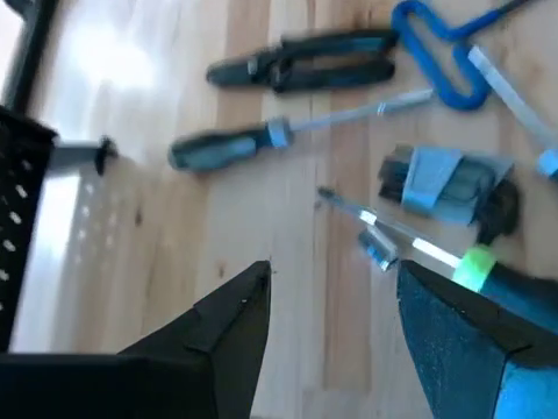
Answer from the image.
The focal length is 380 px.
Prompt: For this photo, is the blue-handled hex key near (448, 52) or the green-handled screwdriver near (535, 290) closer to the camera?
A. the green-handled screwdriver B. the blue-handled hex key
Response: A. the green-handled screwdriver

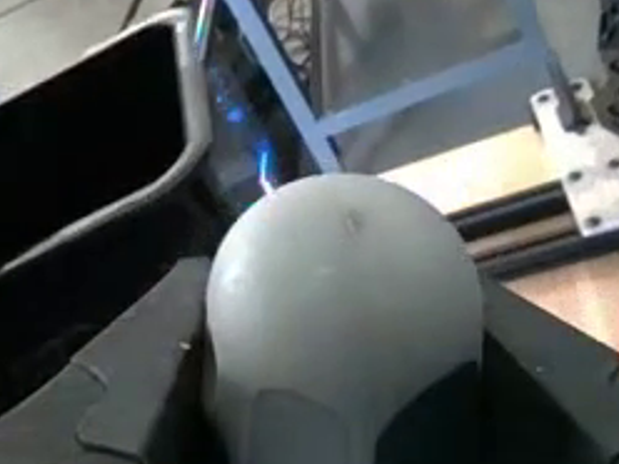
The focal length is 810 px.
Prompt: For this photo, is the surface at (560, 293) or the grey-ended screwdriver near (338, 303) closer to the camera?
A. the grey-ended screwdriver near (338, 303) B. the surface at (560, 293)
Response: A. the grey-ended screwdriver near (338, 303)

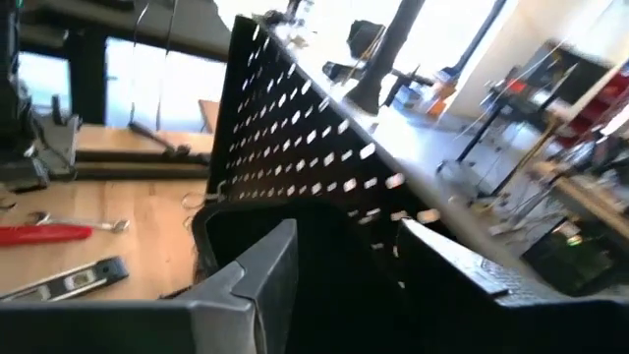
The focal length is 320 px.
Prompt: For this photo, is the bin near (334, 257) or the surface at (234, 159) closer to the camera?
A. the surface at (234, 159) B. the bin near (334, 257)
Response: B. the bin near (334, 257)

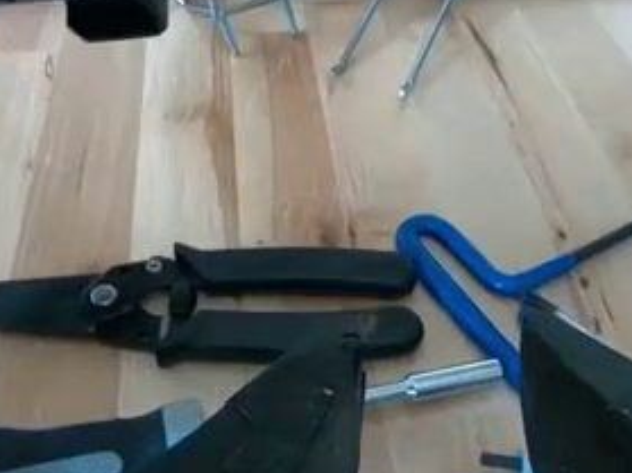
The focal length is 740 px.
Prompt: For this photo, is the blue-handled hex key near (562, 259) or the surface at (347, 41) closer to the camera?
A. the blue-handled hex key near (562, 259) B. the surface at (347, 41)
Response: A. the blue-handled hex key near (562, 259)

